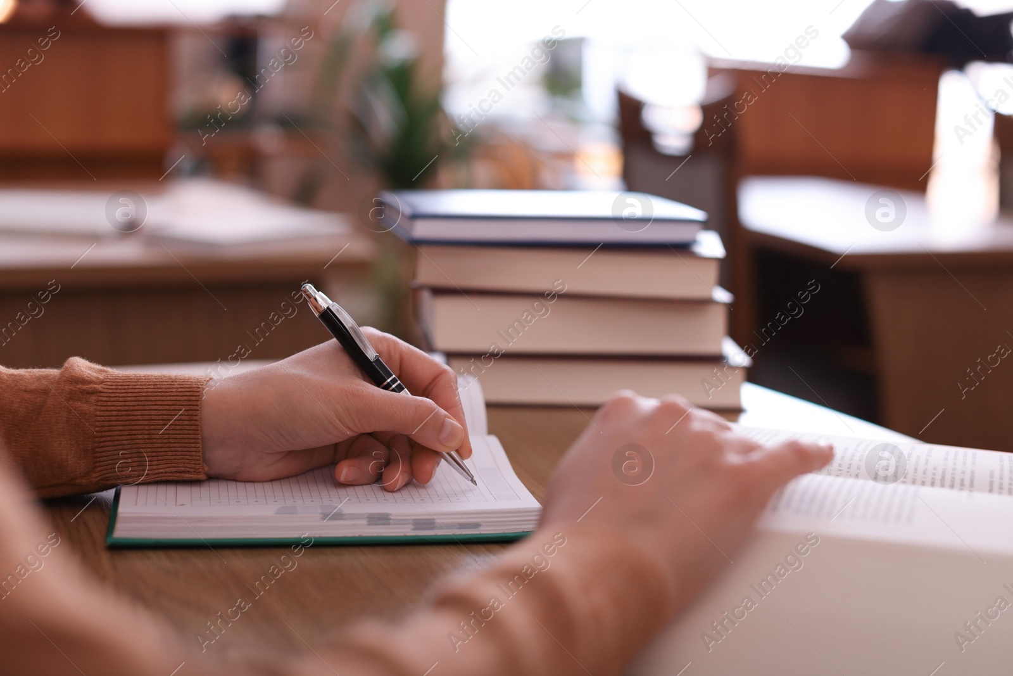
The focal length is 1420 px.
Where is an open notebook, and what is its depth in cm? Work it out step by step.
Position in the image: (334, 503)
Endpoints: (109, 522), (529, 491)
Size in pixels = sqrt((529 - 109)^2 + (522 - 491)^2) = 421 px
Real size ≈ 20.2 cm
Depth = focal length * real size / size in pixels = 1420 * 20.2 / 421 = 68.1 cm
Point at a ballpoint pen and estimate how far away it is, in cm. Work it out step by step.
Position in the image: (364, 355)
Endpoints: (304, 284), (476, 484)
Size in pixels = sqrt((476 - 304)^2 + (484 - 284)^2) = 264 px
Real size ≈ 13.7 cm
Depth = focal length * real size / size in pixels = 1420 * 13.7 / 264 = 73.7 cm
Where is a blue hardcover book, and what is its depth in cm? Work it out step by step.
Position in the image: (539, 217)
Endpoints: (378, 214), (706, 220)
Size in pixels = sqrt((706 - 378)^2 + (220 - 214)^2) = 328 px
Real size ≈ 20.7 cm
Depth = focal length * real size / size in pixels = 1420 * 20.7 / 328 = 89.6 cm
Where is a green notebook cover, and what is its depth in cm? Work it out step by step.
Position in the image: (300, 540)
Endpoints: (106, 537), (528, 534)
Size in pixels = sqrt((528 - 106)^2 + (537 - 534)^2) = 422 px
Real size ≈ 20.2 cm
Depth = focal length * real size / size in pixels = 1420 * 20.2 / 422 = 68.0 cm
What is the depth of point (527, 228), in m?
0.893
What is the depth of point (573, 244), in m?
0.895
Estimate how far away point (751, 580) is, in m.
0.570
